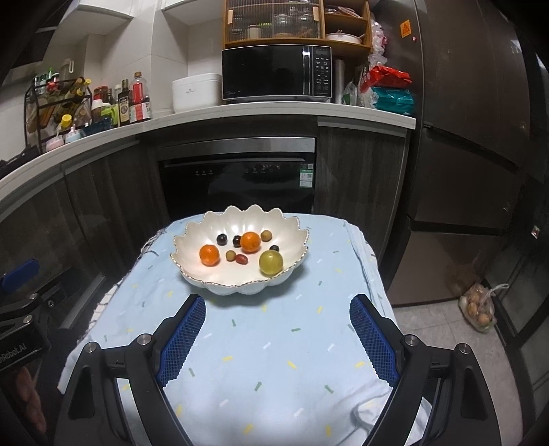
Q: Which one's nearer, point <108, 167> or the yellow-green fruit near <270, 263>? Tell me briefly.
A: Going with the yellow-green fruit near <270, 263>.
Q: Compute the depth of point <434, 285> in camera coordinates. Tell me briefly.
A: The camera is 76.9 cm from point <434, 285>.
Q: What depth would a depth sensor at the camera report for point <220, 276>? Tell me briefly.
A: Somewhere near 40.8 cm.
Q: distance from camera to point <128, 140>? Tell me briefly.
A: I'd estimate 54.5 cm.
